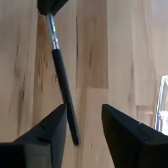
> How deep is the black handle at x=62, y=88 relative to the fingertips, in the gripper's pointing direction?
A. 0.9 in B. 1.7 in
A. 0.9 in
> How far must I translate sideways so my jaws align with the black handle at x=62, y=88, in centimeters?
Left 1.9 cm.
